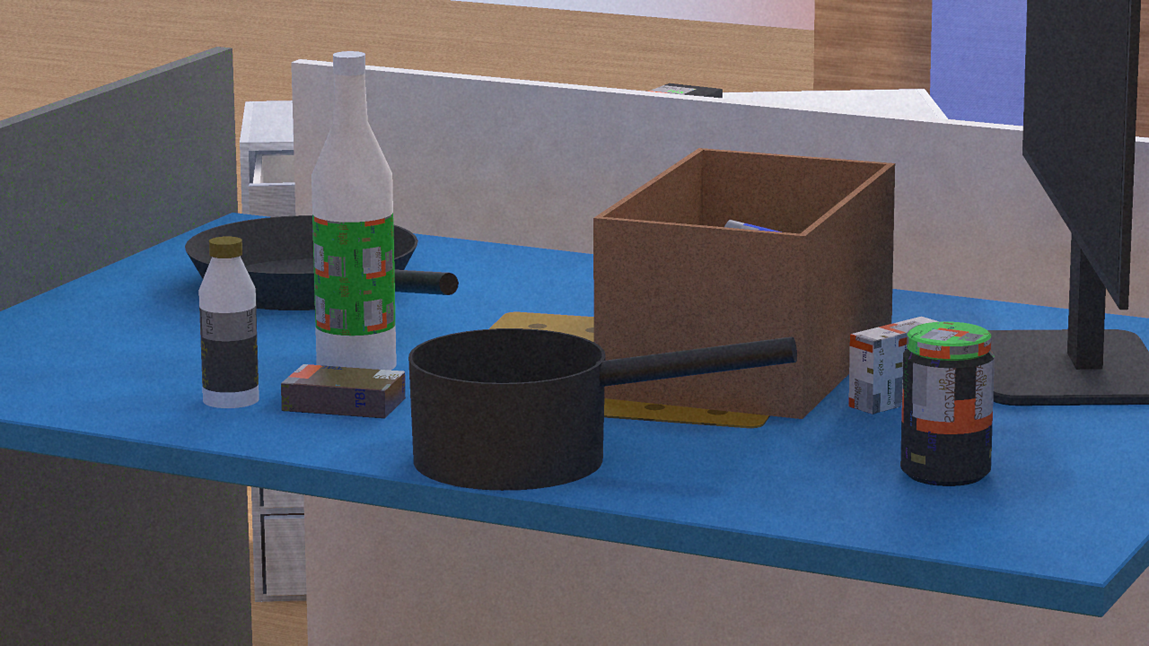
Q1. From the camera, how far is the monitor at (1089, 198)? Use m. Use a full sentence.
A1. The distance from the camera to the monitor at (1089, 198) is 3.02 metres.

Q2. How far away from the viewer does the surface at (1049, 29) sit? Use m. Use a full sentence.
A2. Judging by eye, the surface at (1049, 29) is 3.24 metres from the camera.

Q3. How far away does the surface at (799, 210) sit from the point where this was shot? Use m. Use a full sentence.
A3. The distance between the lens and the surface at (799, 210) is 3.31 metres.

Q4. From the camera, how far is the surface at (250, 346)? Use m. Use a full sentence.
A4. Seen from the camera, the surface at (250, 346) lies at a depth of 3.09 metres.

